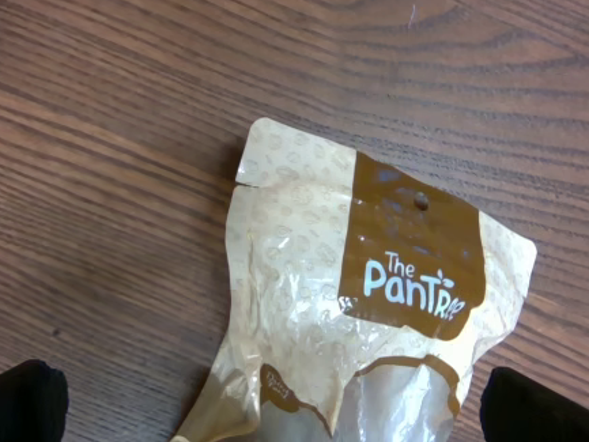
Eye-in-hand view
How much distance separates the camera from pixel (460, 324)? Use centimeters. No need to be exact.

Approximately 18 centimeters

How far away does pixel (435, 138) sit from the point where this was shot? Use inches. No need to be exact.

Approximately 9 inches

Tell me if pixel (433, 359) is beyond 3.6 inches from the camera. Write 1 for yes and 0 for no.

1

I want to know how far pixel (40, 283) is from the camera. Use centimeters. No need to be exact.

Approximately 20 centimeters

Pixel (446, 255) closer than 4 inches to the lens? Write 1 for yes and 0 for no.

0

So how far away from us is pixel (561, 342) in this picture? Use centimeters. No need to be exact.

Approximately 22 centimeters

